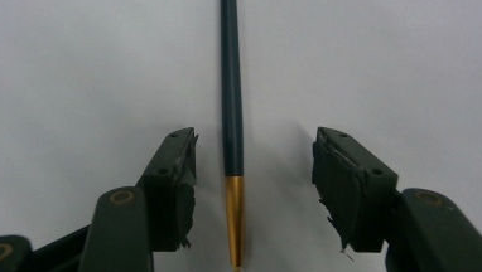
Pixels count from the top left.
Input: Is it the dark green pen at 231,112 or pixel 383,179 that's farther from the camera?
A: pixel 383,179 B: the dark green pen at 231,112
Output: B
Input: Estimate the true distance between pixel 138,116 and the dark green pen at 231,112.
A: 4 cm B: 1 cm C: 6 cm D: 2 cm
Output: A
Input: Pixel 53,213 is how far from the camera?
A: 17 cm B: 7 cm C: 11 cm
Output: C
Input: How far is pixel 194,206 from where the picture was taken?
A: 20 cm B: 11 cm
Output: B
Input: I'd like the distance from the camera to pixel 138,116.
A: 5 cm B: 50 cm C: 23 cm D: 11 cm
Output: D
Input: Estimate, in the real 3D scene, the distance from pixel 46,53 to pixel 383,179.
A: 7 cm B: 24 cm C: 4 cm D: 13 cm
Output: D
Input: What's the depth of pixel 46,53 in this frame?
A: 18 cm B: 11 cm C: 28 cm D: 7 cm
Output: B
